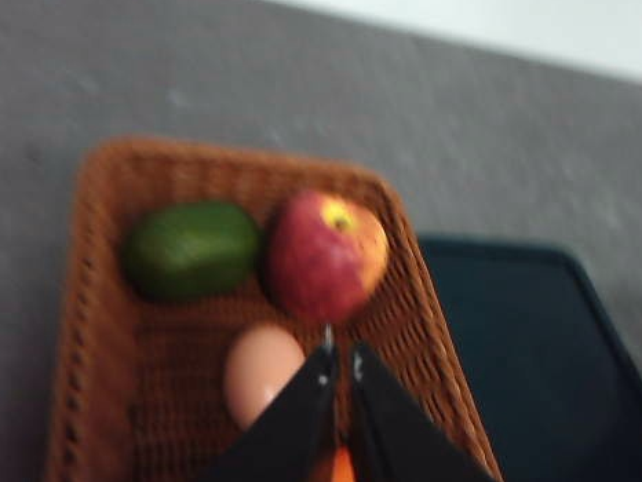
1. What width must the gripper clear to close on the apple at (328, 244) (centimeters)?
About 6.9 cm.
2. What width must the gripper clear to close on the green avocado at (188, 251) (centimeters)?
About 5.1 cm.
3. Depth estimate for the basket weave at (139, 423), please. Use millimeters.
About 313 mm.
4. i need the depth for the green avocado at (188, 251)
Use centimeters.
About 33.4 cm.
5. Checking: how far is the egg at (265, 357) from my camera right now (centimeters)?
About 32.0 cm.
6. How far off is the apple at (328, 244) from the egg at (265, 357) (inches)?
About 2.7 in.
